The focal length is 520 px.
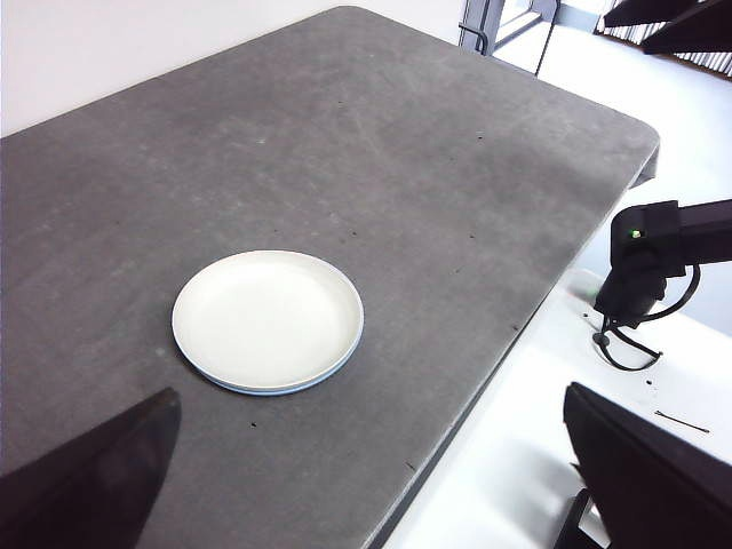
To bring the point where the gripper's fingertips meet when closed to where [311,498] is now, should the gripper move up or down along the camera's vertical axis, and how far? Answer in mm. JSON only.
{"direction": "down", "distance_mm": 171}

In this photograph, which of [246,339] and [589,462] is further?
[246,339]

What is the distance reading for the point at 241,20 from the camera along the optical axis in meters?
1.032

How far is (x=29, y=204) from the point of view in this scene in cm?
69.3

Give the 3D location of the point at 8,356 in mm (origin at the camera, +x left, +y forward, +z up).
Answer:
(379, 539, -84)

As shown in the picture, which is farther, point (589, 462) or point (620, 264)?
point (620, 264)

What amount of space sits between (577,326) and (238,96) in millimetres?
679

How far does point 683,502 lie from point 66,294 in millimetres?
655

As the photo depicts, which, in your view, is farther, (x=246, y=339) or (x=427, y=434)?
(x=246, y=339)

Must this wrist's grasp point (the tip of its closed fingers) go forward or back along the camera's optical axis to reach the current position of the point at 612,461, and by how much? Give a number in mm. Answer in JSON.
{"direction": "back", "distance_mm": 23}

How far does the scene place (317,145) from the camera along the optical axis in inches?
33.18

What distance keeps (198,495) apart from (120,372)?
161mm

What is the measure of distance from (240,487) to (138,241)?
1.160 feet

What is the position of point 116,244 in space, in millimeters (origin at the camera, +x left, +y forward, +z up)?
(327, 659, 39)

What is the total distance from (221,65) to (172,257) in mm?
504

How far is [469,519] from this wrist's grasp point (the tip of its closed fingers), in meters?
0.402

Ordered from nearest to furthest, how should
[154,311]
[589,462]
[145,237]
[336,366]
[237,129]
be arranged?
1. [589,462]
2. [336,366]
3. [154,311]
4. [145,237]
5. [237,129]

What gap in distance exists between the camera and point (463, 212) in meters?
0.761

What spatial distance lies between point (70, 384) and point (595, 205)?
2.412 feet

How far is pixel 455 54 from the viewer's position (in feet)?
3.652

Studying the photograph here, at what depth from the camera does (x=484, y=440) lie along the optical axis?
1.706ft

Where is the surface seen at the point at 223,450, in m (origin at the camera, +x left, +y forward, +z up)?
(0.142, 0.491, -0.165)

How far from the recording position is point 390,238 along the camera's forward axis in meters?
0.707

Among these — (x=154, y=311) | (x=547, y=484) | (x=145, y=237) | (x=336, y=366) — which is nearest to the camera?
(x=547, y=484)

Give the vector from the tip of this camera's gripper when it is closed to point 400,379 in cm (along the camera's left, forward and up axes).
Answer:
(-2.7, 43.7, -8.3)

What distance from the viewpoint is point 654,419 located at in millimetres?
550

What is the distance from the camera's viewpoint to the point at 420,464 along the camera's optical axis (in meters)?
0.499
